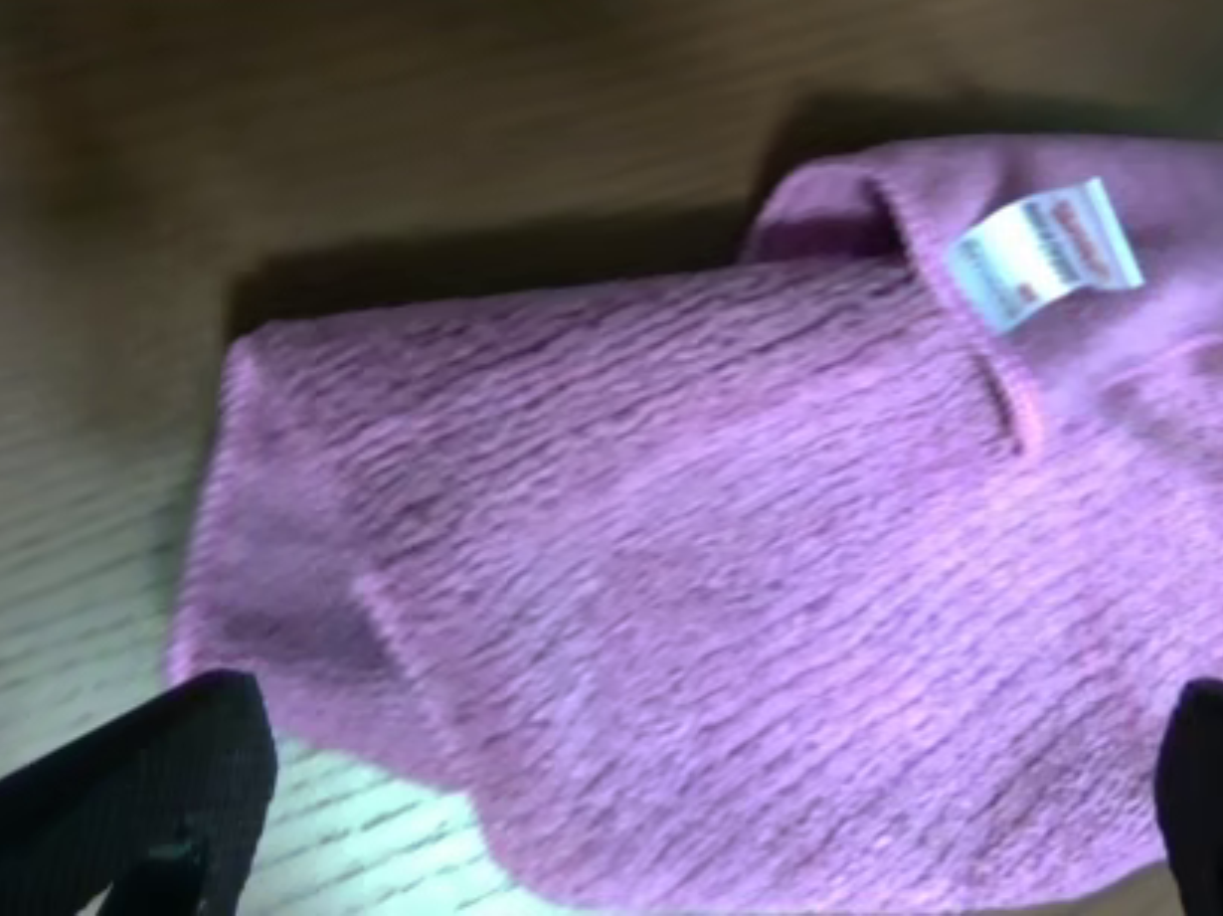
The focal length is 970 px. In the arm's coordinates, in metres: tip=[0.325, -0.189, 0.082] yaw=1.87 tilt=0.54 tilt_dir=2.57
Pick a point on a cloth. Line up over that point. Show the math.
Cloth: at (753, 568)
Where the gripper would land: (532, 552)
Error right in the image ≈ 0.044 m
Error up in the image ≈ -0.010 m
Image right, in the arm's axes = (cos(yaw), sin(yaw)) = (cos(1.87), sin(1.87)) = (-0.295, 0.956)
Image up, in the arm's axes = (-sin(yaw), cos(yaw)) = (-0.956, -0.295)
Move = error right × image right + error up × image up = 0.044 × (-0.295, 0.956) + (-0.010) × (-0.956, -0.295) = (-0.003, 0.045) m
Goal = tip + move = (0.325, -0.189) + (-0.003, 0.045) = (0.322, -0.144) m
Length of the move = √((-0.003)² + 0.045²) = 0.045 m
Lined up before the move (within 0.02 m)? 0.045 ≥ 0.02, so no
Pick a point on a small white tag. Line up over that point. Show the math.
Small white tag: at (1045, 249)
Where the gripper would land: (532, 552)
Error right in the image ≈ 0.094 m
Error up in the image ≈ 0.048 m
Image right, in the arm's axes = (cos(yaw), sin(yaw)) = (cos(1.87), sin(1.87)) = (-0.295, 0.956)
Image up, in the arm's axes = (-sin(yaw), cos(yaw)) = (-0.956, -0.295)
Move = error right × image right + error up × image up = 0.094 × (-0.295, 0.956) + 0.048 × (-0.956, -0.295) = (-0.074, 0.076) m
Goal = tip + move = (0.325, -0.189) + (-0.074, 0.076) = (0.251, -0.113) m
Length of the move = √((-0.074)² + 0.076²) = 0.106 m
Lined up before the move (within 0.02 m)? 0.106 ≥ 0.02, so no
